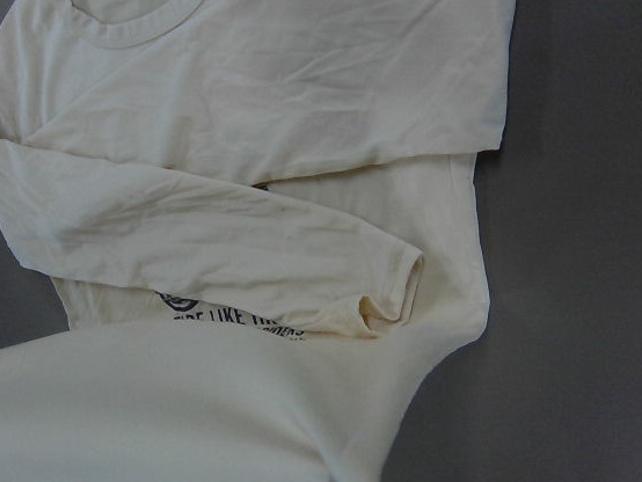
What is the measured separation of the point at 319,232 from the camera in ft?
1.251

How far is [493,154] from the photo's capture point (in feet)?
1.057

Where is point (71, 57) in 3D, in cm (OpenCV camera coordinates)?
(-20.5, -15.1, 43.5)

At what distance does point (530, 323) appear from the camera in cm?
33.9

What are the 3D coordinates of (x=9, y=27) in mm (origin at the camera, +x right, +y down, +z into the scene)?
(-266, -183, 452)

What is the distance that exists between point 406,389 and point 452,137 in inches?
7.03

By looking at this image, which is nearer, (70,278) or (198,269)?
(198,269)

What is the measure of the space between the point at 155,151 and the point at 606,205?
12.51 inches

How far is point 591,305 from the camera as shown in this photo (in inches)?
12.62

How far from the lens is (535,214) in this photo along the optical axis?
320 millimetres

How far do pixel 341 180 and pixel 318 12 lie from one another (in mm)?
108

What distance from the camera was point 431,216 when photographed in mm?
345

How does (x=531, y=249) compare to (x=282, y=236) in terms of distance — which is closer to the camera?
(x=531, y=249)

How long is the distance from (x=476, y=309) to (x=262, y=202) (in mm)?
167

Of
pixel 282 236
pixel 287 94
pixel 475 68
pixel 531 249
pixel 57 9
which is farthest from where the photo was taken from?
pixel 57 9

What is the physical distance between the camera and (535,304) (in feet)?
1.097

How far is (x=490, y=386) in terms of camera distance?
0.361 metres

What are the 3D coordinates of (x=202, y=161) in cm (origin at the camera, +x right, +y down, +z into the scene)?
(-9.1, -6.1, 40.7)

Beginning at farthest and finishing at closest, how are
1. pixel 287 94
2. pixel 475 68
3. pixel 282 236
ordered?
pixel 282 236 > pixel 287 94 > pixel 475 68

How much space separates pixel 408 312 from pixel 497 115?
14.2 centimetres

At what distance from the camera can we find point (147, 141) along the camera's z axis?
16.60 inches

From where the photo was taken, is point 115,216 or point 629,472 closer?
point 629,472

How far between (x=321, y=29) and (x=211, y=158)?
4.98 inches
